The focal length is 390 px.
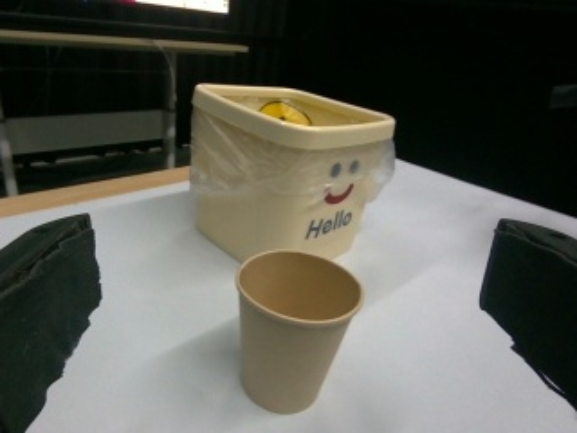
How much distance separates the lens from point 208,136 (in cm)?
36.7

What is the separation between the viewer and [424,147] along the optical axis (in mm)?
965

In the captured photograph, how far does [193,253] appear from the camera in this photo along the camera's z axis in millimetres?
391

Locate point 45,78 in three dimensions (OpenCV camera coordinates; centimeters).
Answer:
(-112.2, -64.0, 170.6)

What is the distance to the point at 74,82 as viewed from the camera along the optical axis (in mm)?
1792

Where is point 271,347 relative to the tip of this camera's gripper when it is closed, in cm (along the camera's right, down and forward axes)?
(-0.9, 6.5, 10.2)

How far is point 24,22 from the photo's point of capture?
3.359 ft

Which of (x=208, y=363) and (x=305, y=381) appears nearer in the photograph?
(x=305, y=381)

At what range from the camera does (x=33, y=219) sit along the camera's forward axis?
40.2 centimetres

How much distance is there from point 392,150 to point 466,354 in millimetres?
199

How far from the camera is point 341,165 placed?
0.35m

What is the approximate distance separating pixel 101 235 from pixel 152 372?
194 millimetres

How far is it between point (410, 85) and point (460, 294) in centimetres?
71.3

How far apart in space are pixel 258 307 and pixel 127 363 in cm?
11.7

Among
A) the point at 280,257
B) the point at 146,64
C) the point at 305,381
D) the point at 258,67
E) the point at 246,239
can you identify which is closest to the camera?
the point at 305,381

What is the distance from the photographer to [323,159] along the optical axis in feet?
1.08

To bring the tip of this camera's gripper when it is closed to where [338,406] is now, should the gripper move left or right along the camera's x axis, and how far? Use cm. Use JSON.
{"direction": "right", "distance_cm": 3.3}

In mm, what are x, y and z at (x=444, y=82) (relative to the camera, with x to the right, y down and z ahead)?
(351, -305, 920)

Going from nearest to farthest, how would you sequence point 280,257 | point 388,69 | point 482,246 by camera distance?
point 280,257
point 482,246
point 388,69

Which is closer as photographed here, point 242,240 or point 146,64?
point 242,240

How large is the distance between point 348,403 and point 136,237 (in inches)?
10.44

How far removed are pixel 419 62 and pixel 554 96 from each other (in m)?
0.51

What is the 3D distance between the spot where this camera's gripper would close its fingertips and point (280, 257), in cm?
15.0

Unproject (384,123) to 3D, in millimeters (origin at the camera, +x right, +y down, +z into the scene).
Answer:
(90, -88, 379)

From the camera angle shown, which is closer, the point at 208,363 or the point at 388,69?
the point at 208,363

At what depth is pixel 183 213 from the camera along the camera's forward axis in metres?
0.47

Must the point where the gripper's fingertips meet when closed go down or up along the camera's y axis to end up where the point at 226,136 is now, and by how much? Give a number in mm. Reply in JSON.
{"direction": "up", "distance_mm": 80}
